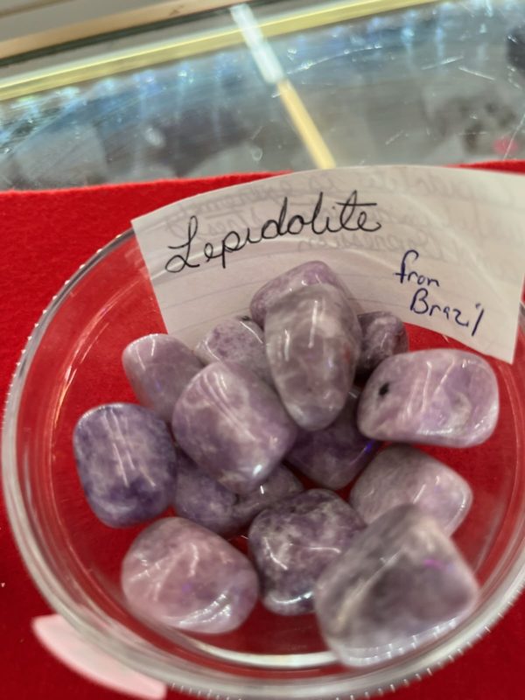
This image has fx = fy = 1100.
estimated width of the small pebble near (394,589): 2.0 cm.
